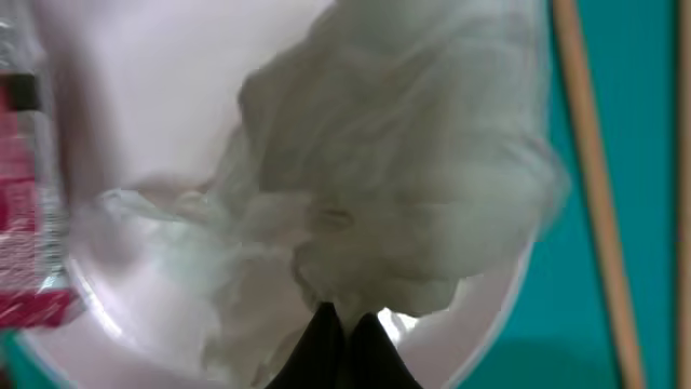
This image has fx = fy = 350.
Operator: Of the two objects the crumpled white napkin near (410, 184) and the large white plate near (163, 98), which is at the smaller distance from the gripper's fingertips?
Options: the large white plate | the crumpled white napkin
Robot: the crumpled white napkin
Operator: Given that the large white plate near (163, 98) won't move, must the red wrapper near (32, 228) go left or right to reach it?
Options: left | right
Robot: right
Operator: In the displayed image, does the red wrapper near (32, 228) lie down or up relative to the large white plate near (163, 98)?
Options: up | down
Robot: down
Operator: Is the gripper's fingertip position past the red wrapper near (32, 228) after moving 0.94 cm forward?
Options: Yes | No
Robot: No
